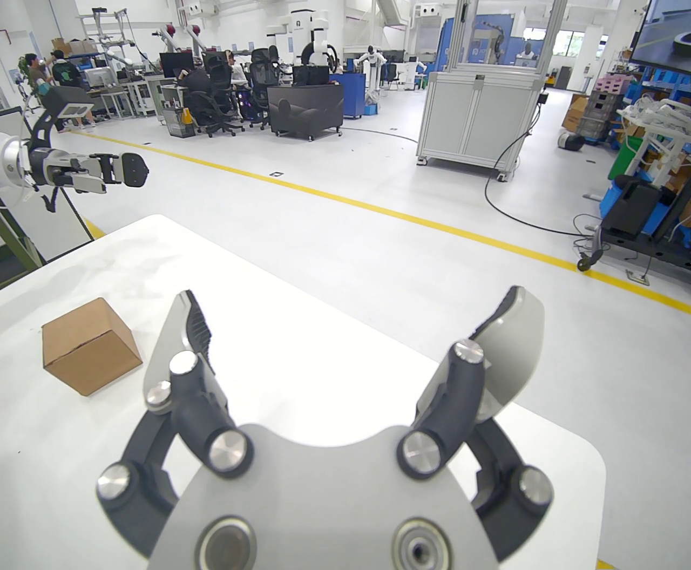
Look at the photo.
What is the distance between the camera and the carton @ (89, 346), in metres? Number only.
0.32
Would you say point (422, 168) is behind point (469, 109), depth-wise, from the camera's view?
yes
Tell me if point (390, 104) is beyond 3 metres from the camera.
yes
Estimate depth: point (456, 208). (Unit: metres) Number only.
2.12
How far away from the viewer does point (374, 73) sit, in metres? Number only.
4.47
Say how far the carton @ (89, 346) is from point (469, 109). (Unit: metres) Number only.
3.13
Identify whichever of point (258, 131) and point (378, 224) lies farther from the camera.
point (258, 131)
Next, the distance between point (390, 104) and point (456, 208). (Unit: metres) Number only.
4.54
